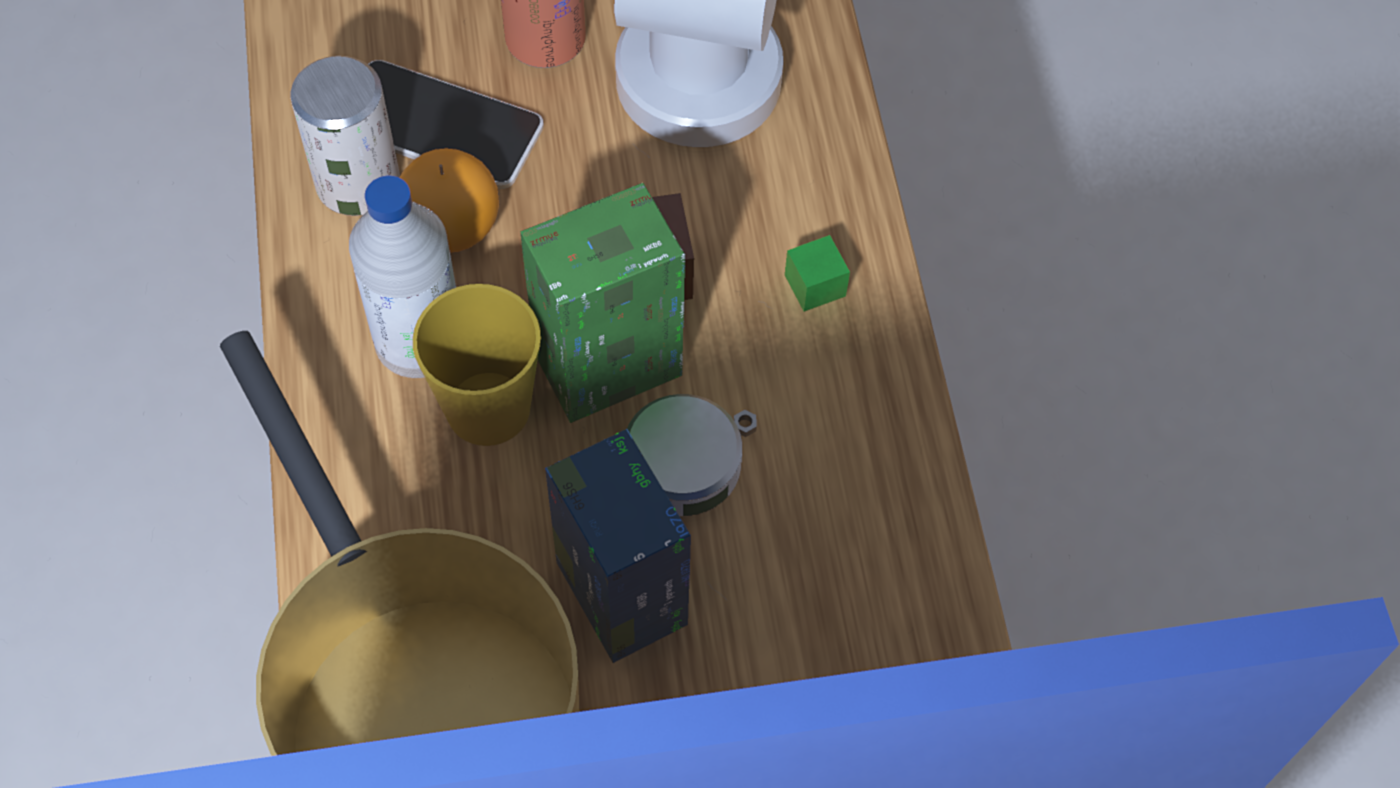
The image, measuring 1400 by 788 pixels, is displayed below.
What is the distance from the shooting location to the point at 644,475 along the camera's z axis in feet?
4.024

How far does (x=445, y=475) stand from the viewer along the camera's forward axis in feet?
4.577

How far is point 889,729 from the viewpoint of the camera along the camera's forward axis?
739 mm

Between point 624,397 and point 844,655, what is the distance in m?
0.252

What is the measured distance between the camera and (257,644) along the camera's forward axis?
1.967m

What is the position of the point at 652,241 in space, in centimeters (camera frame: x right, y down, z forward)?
(-3.2, -10.2, 129.1)

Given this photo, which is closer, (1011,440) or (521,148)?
(521,148)

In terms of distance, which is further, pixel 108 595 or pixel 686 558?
pixel 108 595

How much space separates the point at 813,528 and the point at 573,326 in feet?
0.765

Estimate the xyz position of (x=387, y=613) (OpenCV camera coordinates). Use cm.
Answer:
(-21.7, 15.2, 134.0)

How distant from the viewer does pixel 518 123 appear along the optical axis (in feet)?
5.029

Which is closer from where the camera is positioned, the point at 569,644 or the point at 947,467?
the point at 569,644

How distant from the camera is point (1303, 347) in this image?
2.154 metres

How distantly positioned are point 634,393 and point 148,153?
41.55 inches

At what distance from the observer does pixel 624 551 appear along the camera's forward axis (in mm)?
1202

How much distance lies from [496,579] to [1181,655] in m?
0.635

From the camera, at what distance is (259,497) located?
2.044 m

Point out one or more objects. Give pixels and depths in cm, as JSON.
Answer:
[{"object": "cube", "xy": [816, 273], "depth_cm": 144.0}, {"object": "cup", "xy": [478, 358], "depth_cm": 141.5}]
